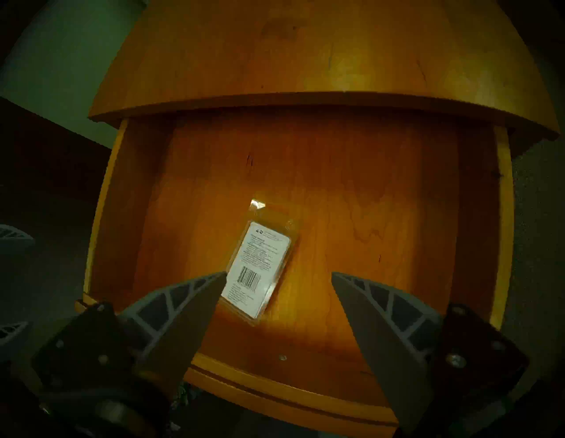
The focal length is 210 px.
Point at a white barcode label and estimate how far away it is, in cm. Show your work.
Position in the image: (250, 285)
Opposite edges: (238, 308), (273, 230)
Size in pixels = √((273 − 238)² + (308 − 230)²) = 85 px
True size ≈ 9.8 cm
Distance from the camera = focal length × true size / size in pixels = 210 × 9.8 / 85 = 24.2 cm
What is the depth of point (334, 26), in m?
0.174
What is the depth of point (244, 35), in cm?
20.0
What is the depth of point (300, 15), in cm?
18.6
